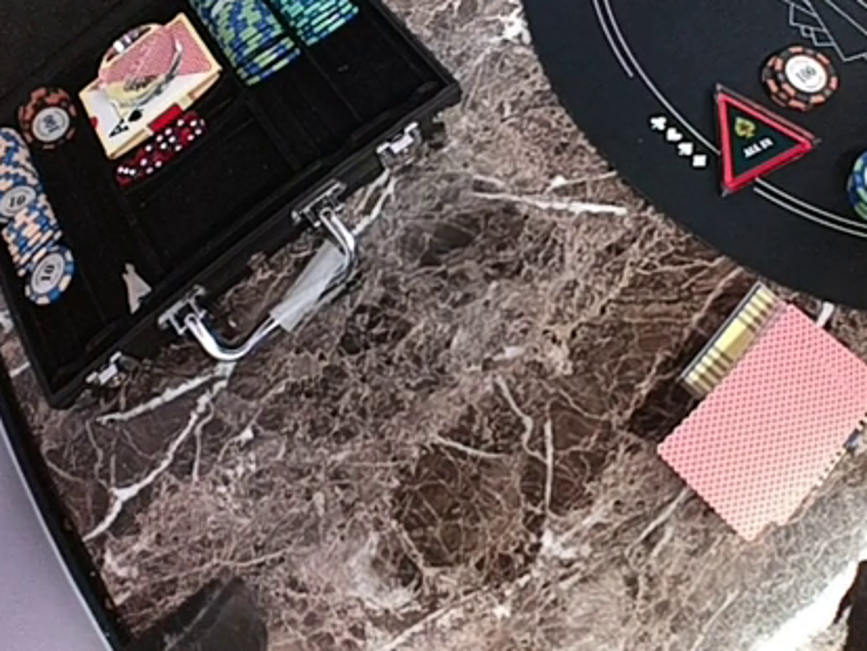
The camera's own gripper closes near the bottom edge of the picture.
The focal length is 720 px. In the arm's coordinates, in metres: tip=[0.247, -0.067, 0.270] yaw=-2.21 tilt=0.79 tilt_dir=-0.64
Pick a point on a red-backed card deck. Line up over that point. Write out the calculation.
Red-backed card deck: at (771, 419)
Where the gripper would land: (553, 546)
Error right in the image ≈ 0.102 m
Error up in the image ≈ 0.055 m
Image right, in the arm's axes = (cos(yaw), sin(yaw)) = (cos(-2.21), sin(-2.21)) = (-0.597, -0.803)
Image up, in the arm's axes = (-sin(yaw), cos(yaw)) = (0.803, -0.597)
Move = error right × image right + error up × image up = 0.102 × (-0.597, -0.803) + 0.055 × (0.803, -0.597) = (-0.017, -0.115) m
Target = tip + move = (0.247, -0.067) + (-0.017, -0.115) = (0.230, -0.182) m
Distance to move = √((-0.017)² + (-0.115)²) = 0.116 m
Lined up before the move (within 0.02 m)? 0.116 ≥ 0.02, so no
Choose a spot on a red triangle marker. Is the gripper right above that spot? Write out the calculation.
Red triangle marker: at (761, 137)
Where the gripper would land: (553, 546)
Error right in the image ≈ 0.126 m
Error up in the image ≈ 0.219 m
Image right, in the arm's axes = (cos(yaw), sin(yaw)) = (cos(-2.21), sin(-2.21)) = (-0.597, -0.803)
Image up, in the arm's axes = (-sin(yaw), cos(yaw)) = (0.803, -0.597)
Move = error right × image right + error up × image up = 0.126 × (-0.597, -0.803) + 0.219 × (0.803, -0.597) = (0.101, -0.232) m
Target = tip + move = (0.247, -0.067) + (0.101, -0.232) = (0.348, -0.299) m
Distance to move = √(0.101² + (-0.232)²) = 0.253 m
Lined up (within 0.02 m)? 0.253 ≥ 0.02, so no
